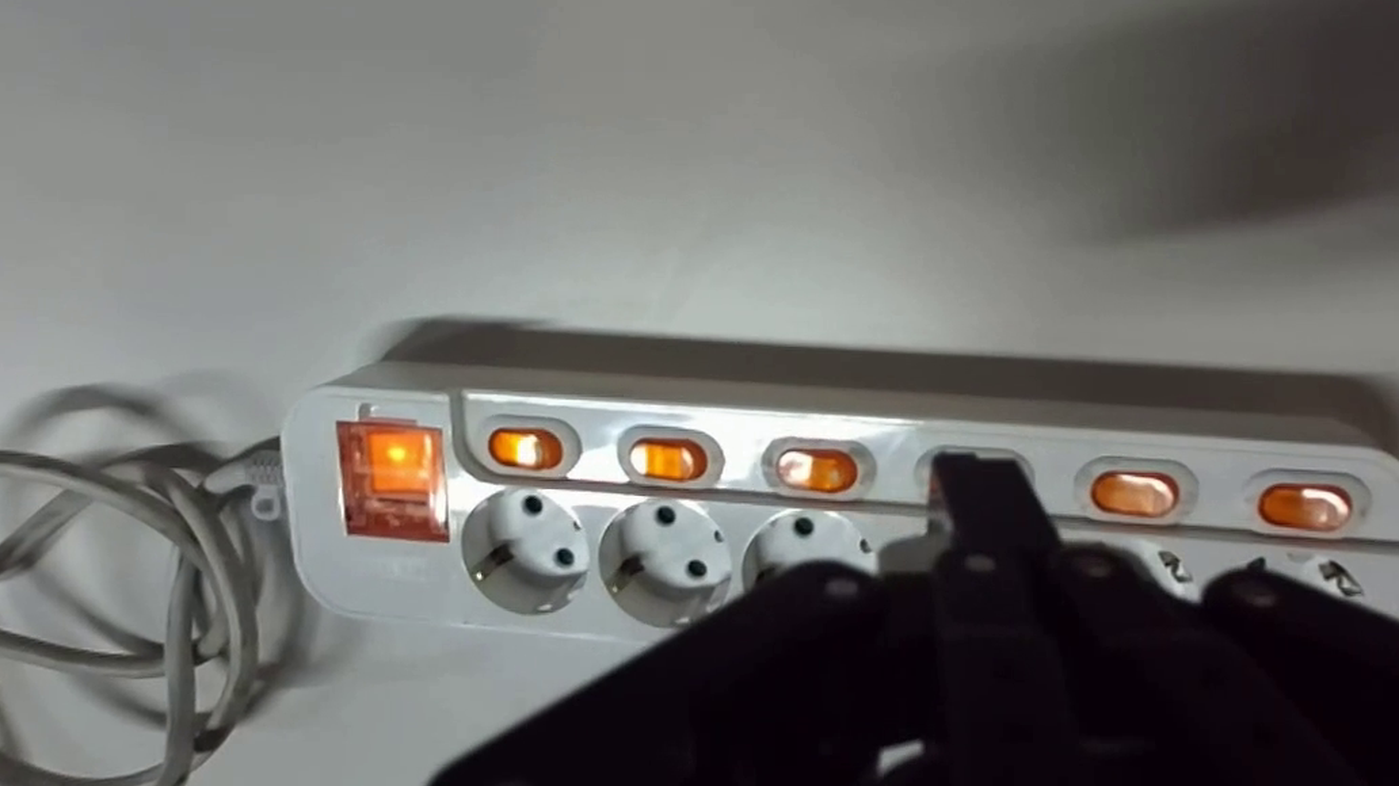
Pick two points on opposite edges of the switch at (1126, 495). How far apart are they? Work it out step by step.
Actual size ≈ 2.2 cm
Edges: (1090, 495), (1178, 495)
Apparent size = 1178 − 1090 = 88 px
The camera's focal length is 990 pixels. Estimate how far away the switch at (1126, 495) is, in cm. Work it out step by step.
Distance from the camera = focal length × actual size ÷ apparent size = 990 × 2.2 ÷ 88 = 24.8 cm
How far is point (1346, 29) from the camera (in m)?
0.257
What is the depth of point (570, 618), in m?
0.290
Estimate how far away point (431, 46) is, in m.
0.291
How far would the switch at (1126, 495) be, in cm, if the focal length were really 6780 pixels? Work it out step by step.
Distance from the camera = focal length × actual size ÷ apparent size = 6780 × 2.2 ÷ 88 = 169.5 cm
